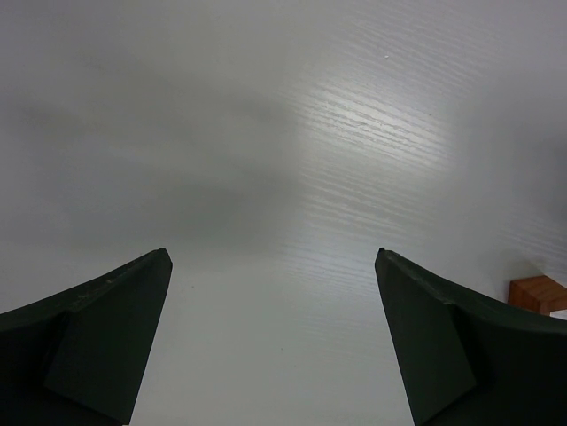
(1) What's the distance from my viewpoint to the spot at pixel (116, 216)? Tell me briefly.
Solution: Measured from the camera, the spot at pixel (116, 216) is 21 centimeters away.
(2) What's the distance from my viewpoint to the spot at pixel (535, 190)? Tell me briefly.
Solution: Measured from the camera, the spot at pixel (535, 190) is 24 centimeters away.
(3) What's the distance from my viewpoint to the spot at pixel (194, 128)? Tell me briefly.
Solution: Measured from the camera, the spot at pixel (194, 128) is 20 centimeters away.
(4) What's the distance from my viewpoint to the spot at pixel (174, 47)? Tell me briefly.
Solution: Measured from the camera, the spot at pixel (174, 47) is 19 centimeters away.
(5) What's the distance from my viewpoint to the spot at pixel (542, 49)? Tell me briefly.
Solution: Measured from the camera, the spot at pixel (542, 49) is 21 centimeters away.
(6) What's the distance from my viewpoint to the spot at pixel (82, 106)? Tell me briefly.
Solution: Measured from the camera, the spot at pixel (82, 106) is 19 centimeters away.
